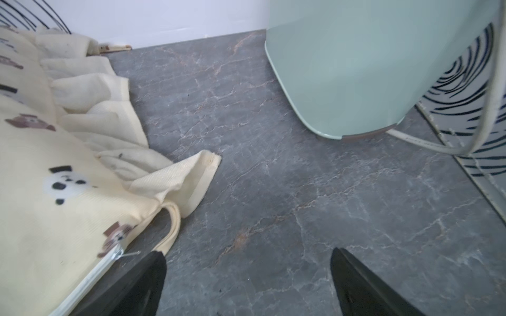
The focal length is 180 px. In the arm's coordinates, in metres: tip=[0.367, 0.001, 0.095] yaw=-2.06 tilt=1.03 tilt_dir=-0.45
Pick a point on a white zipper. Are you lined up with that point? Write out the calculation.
White zipper: pixel (90, 279)
Where the gripper would land if it went straight down: (255, 267)
Error right in the picture ≈ -0.120 m
Error up in the picture ≈ -0.009 m
Picture right, in the arm's axes = (cos(yaw), sin(yaw)) = (cos(-2.06), sin(-2.06)) = (-0.470, -0.883)
Picture up, in the arm's axes = (-sin(yaw), cos(yaw)) = (0.883, -0.470)
Move = error right × picture right + error up × picture up = -0.120 × (-0.470, -0.883) + (-0.009) × (0.883, -0.470) = (0.048, 0.110) m
Goal = tip + move = (0.367, 0.001) + (0.048, 0.110) = (0.415, 0.111) m
Distance to move = √(0.048² + 0.110²) = 0.120 m
Lined up (within 0.02 m)? 0.120 ≥ 0.02, so no
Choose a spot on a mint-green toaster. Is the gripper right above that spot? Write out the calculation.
Mint-green toaster: pixel (356, 68)
Where the gripper would land if it went straight down: (255, 267)
Error right in the picture ≈ 0.088 m
Error up in the picture ≈ 0.127 m
Picture right, in the arm's axes = (cos(yaw), sin(yaw)) = (cos(-2.06), sin(-2.06)) = (-0.470, -0.883)
Picture up, in the arm's axes = (-sin(yaw), cos(yaw)) = (0.883, -0.470)
Move = error right × picture right + error up × picture up = 0.088 × (-0.470, -0.883) + 0.127 × (0.883, -0.470) = (0.071, -0.137) m
Goal = tip + move = (0.367, 0.001) + (0.071, -0.137) = (0.438, -0.136) m
Distance to move = √(0.071² + (-0.137)²) = 0.154 m
Lined up (within 0.02 m)? 0.154 ≥ 0.02, so no
